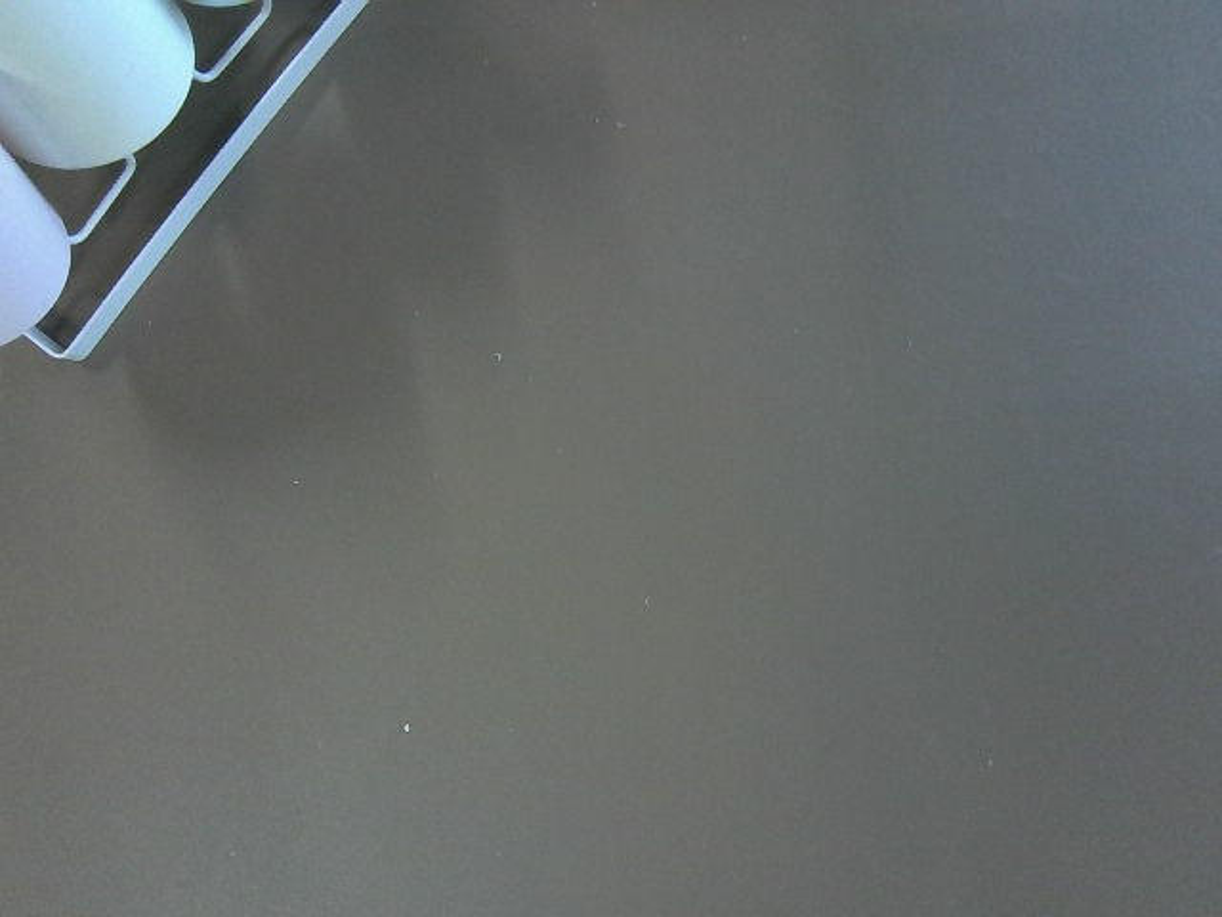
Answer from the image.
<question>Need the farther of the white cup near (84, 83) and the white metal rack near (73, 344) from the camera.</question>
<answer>white metal rack</answer>
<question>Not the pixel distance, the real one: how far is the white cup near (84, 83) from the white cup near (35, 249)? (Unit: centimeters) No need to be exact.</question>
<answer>6</answer>
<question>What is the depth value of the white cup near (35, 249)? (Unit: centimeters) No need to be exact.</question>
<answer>29</answer>
